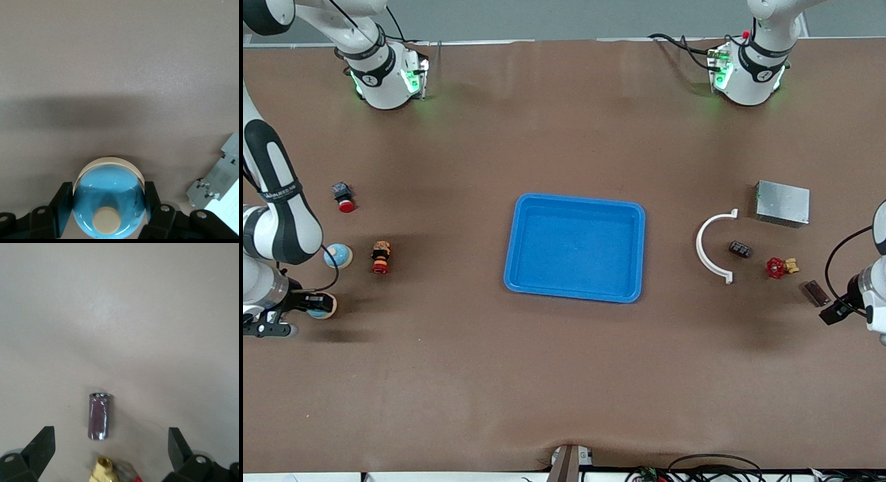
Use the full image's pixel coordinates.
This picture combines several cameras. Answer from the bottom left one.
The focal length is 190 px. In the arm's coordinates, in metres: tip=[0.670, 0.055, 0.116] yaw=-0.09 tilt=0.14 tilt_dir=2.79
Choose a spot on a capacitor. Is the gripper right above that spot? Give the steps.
Capacitor: pixel (99, 416)
Spot straight below the gripper: (127, 403)
Offset right in the image ≈ -0.037 m
Offset up in the image ≈ -0.015 m
Image right, in the arm's axes = (cos(yaw), sin(yaw)) = (cos(-0.09), sin(-0.09)) = (0.996, -0.090)
Image up, in the arm's axes = (-sin(yaw), cos(yaw)) = (0.090, 0.996)
Move = offset right · image right + offset up · image up = -0.037 · (0.996, -0.090) + (-0.015) · (0.090, 0.996) = (-0.038, -0.012) m
Target = tip + move = (0.670, 0.055) + (-0.038, -0.012) = (0.632, 0.043) m
Length of the move = √((-0.038)² + (-0.012)²) = 0.040 m
Lined up (within 0.02 m)? 0.040 ≥ 0.02, so no
